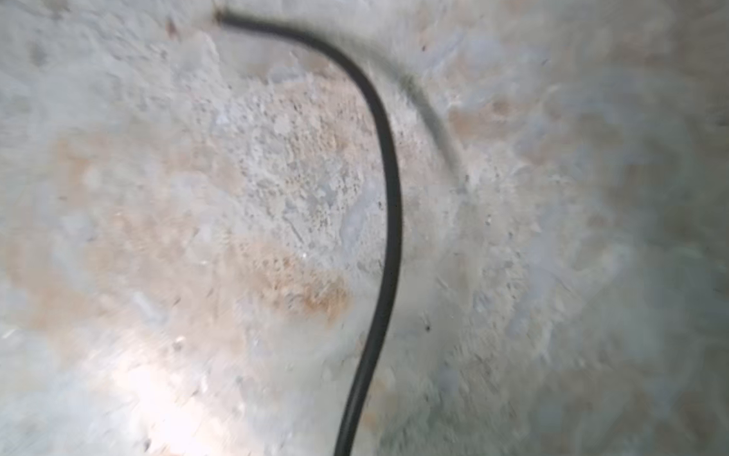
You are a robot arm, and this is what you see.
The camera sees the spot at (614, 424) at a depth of 12 centimeters.
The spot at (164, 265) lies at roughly 12 centimeters from the camera.
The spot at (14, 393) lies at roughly 11 centimeters from the camera.
